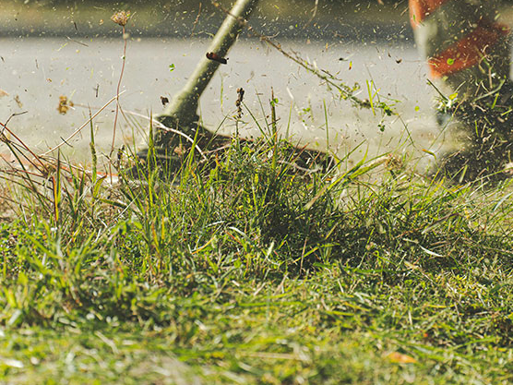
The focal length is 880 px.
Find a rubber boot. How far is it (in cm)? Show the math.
Pixel: (481, 119)
Edge pixels: (471, 180), (501, 42)
Size in the image = sqrt((501 - 471)^2 + (180 - 42)^2) = 141 px
Physical size ≈ 26.3 cm
Distance = focal length * physical size / size in the image = 880 * 26.3 / 141 = 164.1 cm
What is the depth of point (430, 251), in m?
1.282
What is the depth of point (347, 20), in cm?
169.9
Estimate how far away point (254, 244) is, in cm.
126.5
